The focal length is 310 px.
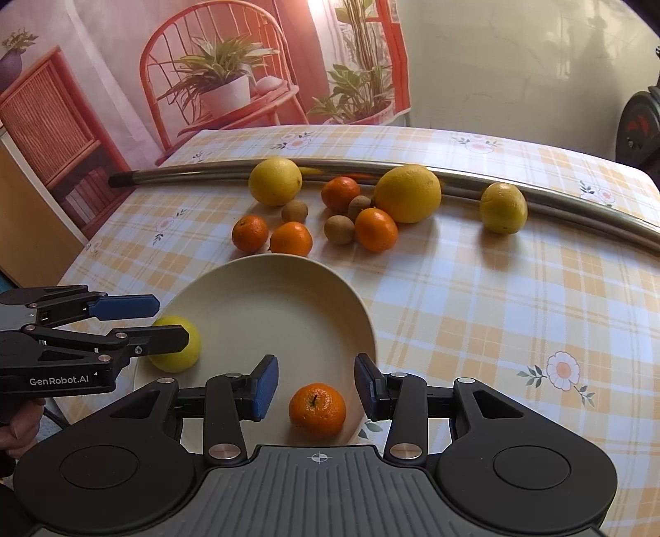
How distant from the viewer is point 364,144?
0.398 metres

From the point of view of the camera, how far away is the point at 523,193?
0.800 ft

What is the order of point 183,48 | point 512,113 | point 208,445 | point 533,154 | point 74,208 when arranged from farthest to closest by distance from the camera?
point 512,113
point 74,208
point 183,48
point 533,154
point 208,445

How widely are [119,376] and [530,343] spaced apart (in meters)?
0.372

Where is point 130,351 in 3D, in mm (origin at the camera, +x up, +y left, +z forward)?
(-37, 111, 157)

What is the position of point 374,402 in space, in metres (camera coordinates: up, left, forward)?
(-0.036, -0.018, 0.092)

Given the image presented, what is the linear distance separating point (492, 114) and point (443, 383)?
53.66 inches

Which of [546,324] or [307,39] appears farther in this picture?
[307,39]

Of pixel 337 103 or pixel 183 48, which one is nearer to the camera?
pixel 183 48

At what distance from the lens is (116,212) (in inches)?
19.08

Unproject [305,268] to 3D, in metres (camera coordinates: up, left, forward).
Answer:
(0.017, 0.009, 0.251)

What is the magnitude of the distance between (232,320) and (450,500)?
242 mm

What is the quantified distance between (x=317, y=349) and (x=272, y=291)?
7.1cm

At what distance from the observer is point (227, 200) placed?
0.388m

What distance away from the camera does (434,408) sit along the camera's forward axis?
0.278 feet

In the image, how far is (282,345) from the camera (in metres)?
0.237

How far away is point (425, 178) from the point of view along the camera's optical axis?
0.806 ft

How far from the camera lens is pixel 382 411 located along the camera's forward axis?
91 millimetres

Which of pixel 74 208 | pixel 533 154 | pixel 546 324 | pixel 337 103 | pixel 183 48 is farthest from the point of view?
pixel 337 103

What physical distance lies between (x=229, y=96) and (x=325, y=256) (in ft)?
2.205

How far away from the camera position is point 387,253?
10.68 inches

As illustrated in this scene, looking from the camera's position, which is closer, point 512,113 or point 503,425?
point 503,425

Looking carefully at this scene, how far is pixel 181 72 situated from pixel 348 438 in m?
0.826
